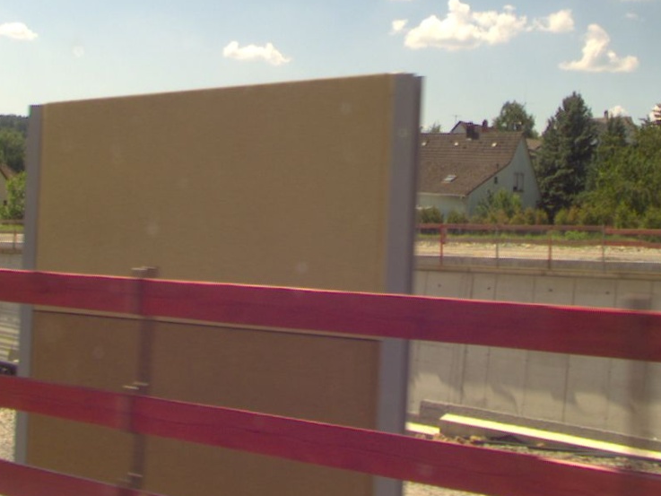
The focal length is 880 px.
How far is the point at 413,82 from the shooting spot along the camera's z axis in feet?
27.4

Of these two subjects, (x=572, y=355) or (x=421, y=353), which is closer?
(x=572, y=355)

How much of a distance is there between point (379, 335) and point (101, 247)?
3663 mm

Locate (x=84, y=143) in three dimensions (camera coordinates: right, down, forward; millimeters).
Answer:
(-2940, -1211, 10318)

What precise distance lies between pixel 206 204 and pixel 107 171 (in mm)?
1496

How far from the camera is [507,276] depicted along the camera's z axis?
30.4m

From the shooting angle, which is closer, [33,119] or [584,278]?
[33,119]

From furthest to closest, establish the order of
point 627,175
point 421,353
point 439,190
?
point 439,190 → point 627,175 → point 421,353

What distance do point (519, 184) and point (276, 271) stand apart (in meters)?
63.3

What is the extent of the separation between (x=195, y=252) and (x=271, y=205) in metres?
1.08

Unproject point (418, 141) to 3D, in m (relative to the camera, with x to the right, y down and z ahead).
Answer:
(0.85, -1.00, 8.58)

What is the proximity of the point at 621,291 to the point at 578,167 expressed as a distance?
46.6m

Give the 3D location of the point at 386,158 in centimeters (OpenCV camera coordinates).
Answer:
(53, -84, 850)

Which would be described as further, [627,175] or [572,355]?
[627,175]

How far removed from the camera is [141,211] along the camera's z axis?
9.94m

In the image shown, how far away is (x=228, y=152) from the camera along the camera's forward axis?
934 cm

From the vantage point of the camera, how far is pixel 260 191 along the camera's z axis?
362 inches

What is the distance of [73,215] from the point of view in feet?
34.4

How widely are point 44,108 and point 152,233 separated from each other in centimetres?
230

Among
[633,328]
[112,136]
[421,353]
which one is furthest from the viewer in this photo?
[421,353]

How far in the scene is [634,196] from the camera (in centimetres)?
5692

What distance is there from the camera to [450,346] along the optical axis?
30.9 m

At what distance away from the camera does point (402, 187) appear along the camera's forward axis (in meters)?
8.43
